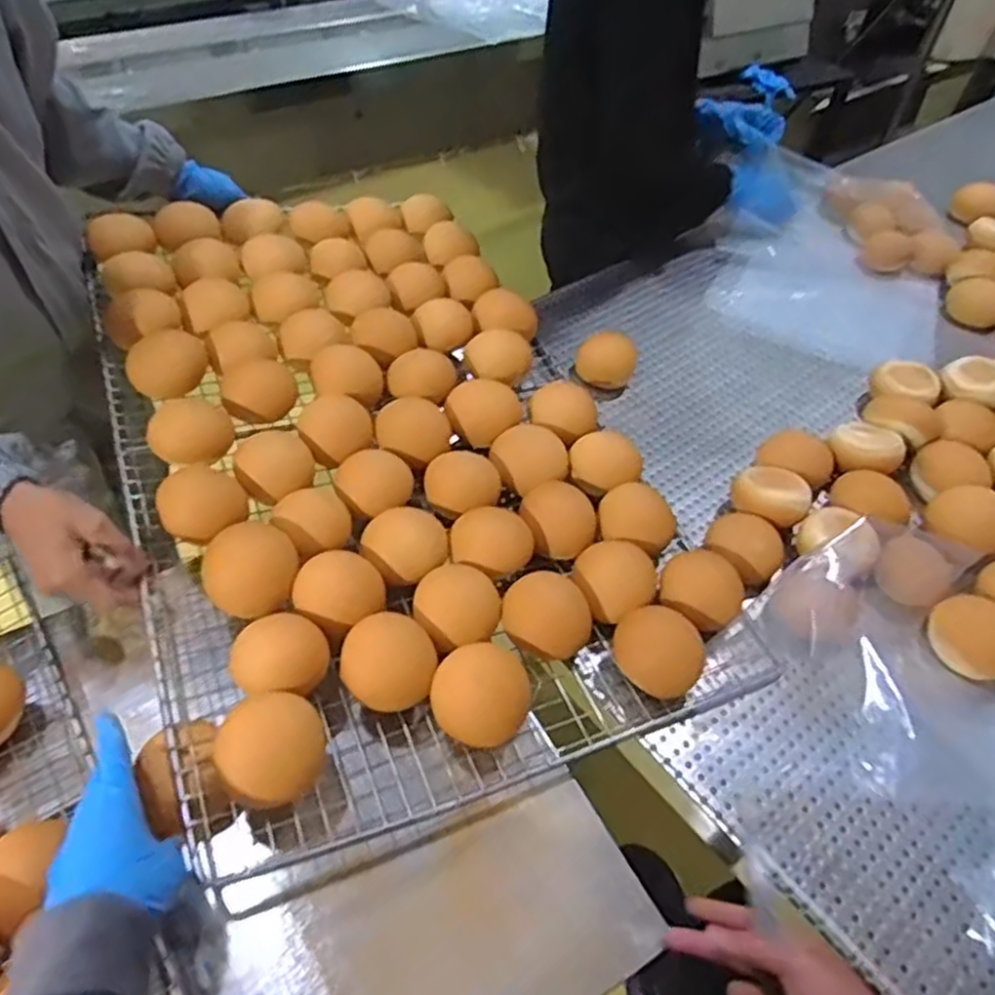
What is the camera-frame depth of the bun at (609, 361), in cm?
97.3
